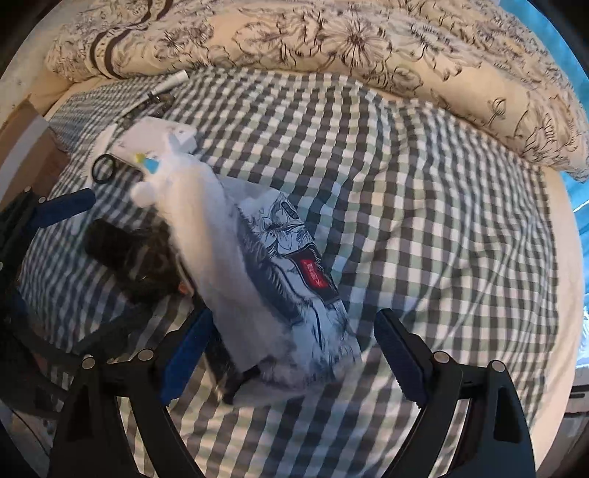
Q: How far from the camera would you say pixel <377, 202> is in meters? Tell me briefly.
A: The camera is separated from pixel <377, 202> by 0.163 m.
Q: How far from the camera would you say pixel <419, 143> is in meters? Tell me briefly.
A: The camera is separated from pixel <419, 143> by 0.169 m.
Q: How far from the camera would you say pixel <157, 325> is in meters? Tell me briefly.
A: The camera is separated from pixel <157, 325> by 0.133 m.
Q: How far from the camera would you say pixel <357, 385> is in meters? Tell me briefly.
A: The camera is separated from pixel <357, 385> by 0.119 m.
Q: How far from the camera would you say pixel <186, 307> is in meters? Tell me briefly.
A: The camera is separated from pixel <186, 307> by 0.140 m.
